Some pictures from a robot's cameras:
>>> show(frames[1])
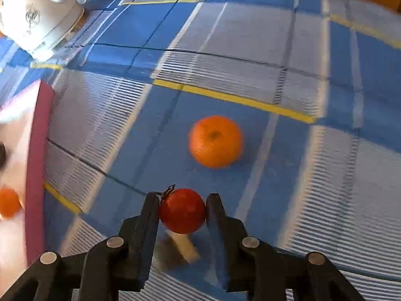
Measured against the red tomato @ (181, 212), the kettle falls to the left in the image.
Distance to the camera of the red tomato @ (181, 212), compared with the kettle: closer.
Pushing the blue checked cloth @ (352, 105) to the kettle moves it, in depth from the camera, farther
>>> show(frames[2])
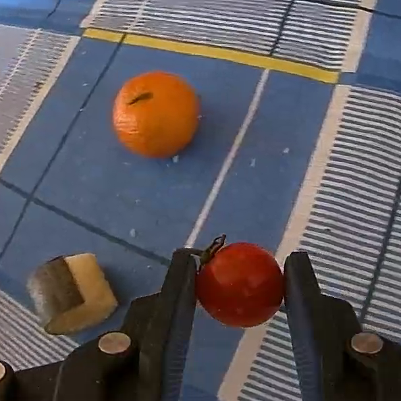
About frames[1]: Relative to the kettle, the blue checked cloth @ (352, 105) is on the right in the image.
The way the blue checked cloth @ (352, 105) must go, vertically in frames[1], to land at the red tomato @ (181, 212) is down.
